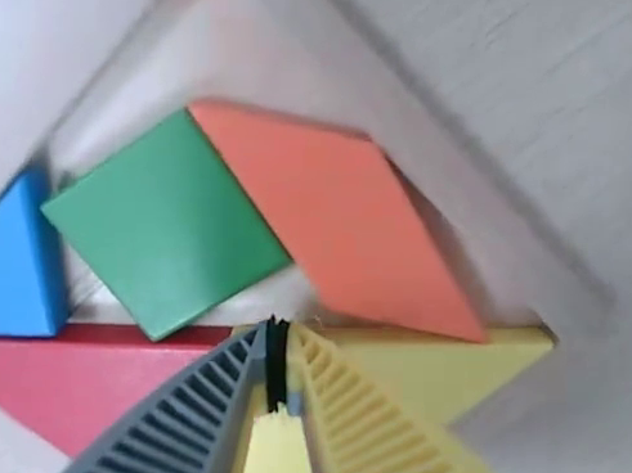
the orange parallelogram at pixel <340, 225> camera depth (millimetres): 118
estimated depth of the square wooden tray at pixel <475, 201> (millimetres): 122
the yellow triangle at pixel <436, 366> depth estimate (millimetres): 128
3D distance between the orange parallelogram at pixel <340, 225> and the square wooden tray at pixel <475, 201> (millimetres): 29
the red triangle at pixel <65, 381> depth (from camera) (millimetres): 131
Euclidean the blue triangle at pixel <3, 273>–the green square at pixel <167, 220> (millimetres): 38
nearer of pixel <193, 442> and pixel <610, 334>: pixel <193, 442>
